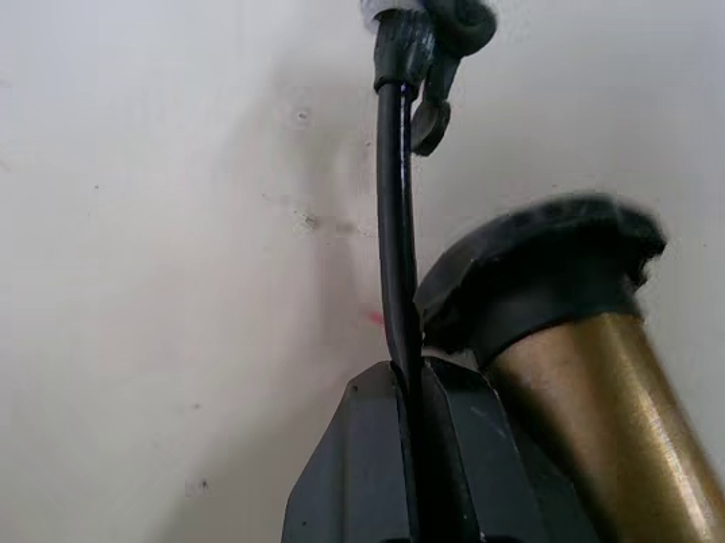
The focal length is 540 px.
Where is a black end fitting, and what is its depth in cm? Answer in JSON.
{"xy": [556, 262], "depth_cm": 9.2}
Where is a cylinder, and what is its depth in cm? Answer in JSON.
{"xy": [583, 378], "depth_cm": 8.5}
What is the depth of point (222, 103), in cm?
14.4
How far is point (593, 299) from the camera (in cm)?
9.0
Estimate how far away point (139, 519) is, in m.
0.093
